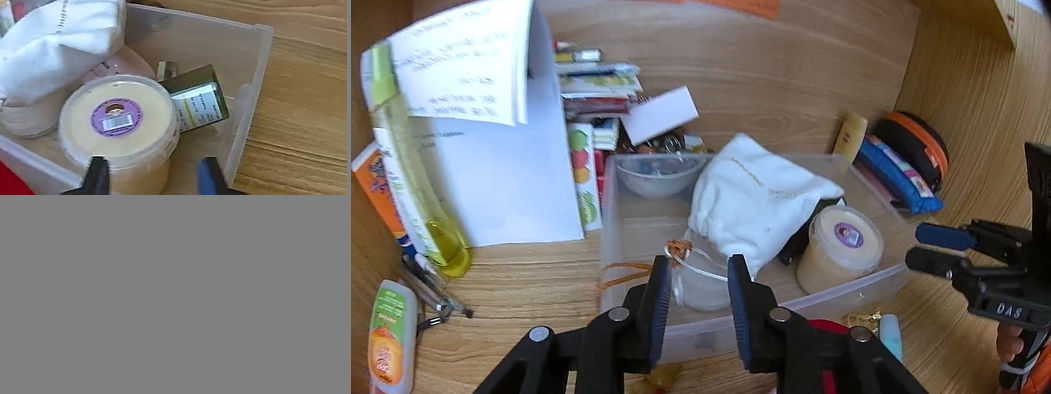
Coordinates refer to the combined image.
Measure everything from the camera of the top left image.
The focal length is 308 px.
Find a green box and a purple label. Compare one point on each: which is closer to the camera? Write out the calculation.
Green box: at (199, 99), depth ≈ 20.2 cm
Purple label: at (119, 124), depth ≈ 16.6 cm
Depths: 16.6 < 20.2
Closer: purple label
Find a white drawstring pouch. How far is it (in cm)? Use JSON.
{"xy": [62, 45], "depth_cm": 17.2}
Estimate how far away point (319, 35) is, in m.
0.312
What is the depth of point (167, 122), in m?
0.163
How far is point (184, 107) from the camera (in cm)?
20.6
